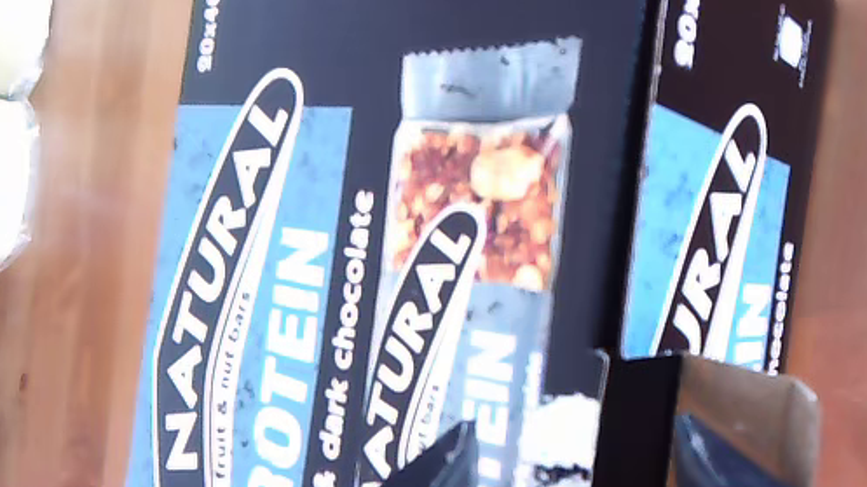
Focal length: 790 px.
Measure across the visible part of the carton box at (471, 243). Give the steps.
Actual size ≈ 15.7 cm
Endpoints: (167, 200), (790, 290)
Size in pixels = √((790 - 167)² + (290 - 200)²) = 629 px
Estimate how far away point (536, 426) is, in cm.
13.3
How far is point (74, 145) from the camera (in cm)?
42.4
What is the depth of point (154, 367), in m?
0.201
